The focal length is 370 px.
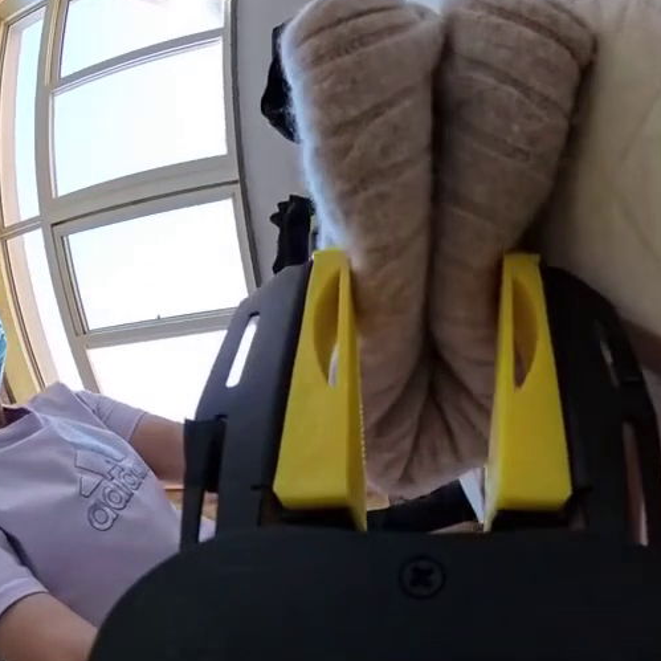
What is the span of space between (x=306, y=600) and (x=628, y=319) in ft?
0.310

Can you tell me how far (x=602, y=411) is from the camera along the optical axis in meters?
0.062

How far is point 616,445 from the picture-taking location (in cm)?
5.6

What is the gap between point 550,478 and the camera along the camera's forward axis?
5.7 cm

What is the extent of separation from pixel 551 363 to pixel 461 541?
4.5 cm

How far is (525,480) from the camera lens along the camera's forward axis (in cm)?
5.8

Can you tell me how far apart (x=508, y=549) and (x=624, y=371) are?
50mm

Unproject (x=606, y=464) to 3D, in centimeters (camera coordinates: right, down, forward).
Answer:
(5.0, 2.7, 5.5)

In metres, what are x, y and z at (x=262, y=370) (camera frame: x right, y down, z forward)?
(-0.016, 0.009, 0.086)

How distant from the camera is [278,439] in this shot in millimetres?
75

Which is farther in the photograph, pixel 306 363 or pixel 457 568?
pixel 306 363

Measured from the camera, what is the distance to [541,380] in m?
0.070

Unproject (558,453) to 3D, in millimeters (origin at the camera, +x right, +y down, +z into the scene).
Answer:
(42, 25, 59)

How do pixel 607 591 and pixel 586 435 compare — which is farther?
pixel 586 435

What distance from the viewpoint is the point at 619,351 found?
0.068 meters

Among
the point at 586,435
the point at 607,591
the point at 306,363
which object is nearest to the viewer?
the point at 607,591

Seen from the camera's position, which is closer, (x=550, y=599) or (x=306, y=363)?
(x=550, y=599)

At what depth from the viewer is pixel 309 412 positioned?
0.077 m

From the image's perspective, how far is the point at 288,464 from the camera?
0.071m

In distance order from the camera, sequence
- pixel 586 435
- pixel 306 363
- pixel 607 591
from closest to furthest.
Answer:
pixel 607 591 < pixel 586 435 < pixel 306 363
